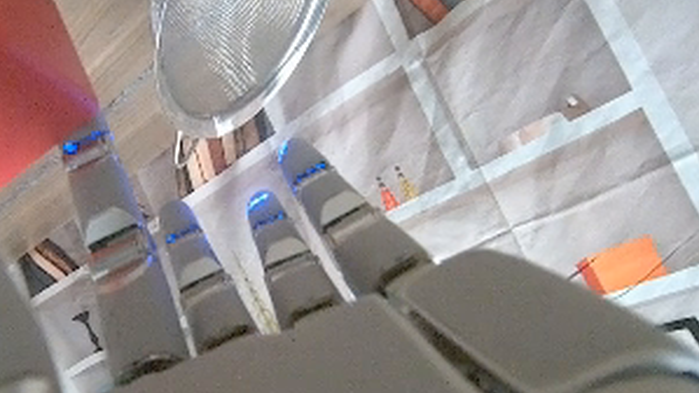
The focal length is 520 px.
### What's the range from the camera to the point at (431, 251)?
65.4 cm

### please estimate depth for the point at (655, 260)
58.1 cm

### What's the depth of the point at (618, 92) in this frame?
55.9 cm

